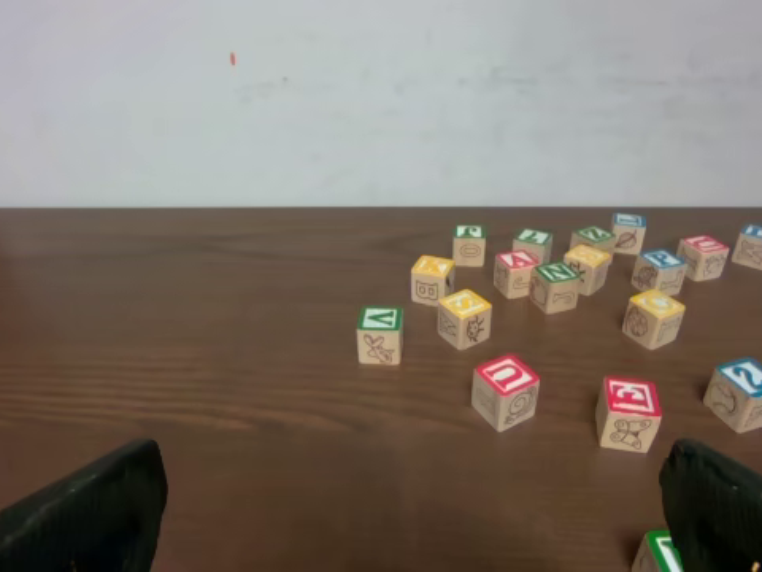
range to the yellow-faced cube at (465, 310) from gripper tips - 28.7 cm
the yellow block at (650, 301) L/R of the jaws - right
remaining stroke from the gripper tips to the yellow block at (650, 301) - 27.1 cm
